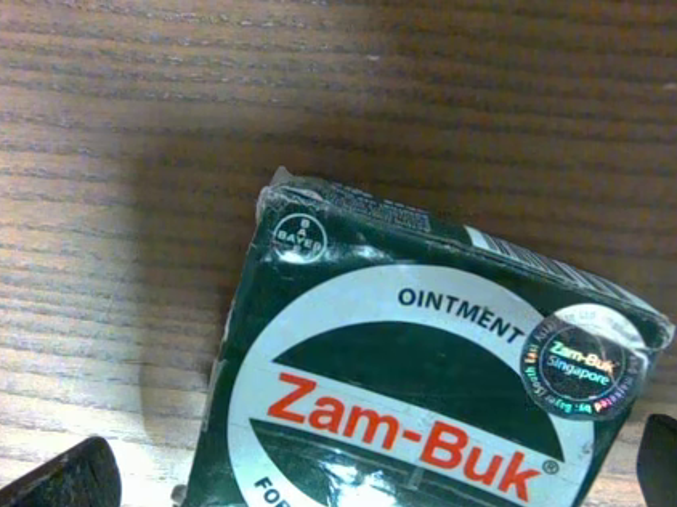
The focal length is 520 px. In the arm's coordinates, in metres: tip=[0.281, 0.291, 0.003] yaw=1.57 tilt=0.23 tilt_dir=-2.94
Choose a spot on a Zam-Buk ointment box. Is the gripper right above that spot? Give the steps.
Zam-Buk ointment box: pixel (417, 400)
Where the gripper would land: (364, 477)
Error right in the image ≈ 0.009 m
Error up in the image ≈ 0.018 m
Image right, in the arm's axes = (cos(yaw), sin(yaw)) = (cos(1.57), sin(1.57)) = (0.001, 1.000)
Image up, in the arm's axes = (-sin(yaw), cos(yaw)) = (-1.000, 0.001)
Move = error right * image right + error up * image up = 0.009 * (0.001, 1.000) + 0.018 * (-1.000, 0.001) = (-0.018, 0.009) m
Target = tip + move = (0.281, 0.291) + (-0.018, 0.009) = (0.263, 0.300) m
Length of the move = sqrt((-0.018)^2 + 0.009^2) = 0.02012 m
Lined up (within 0.02 m)? 0.02012 >= 0.02, so no
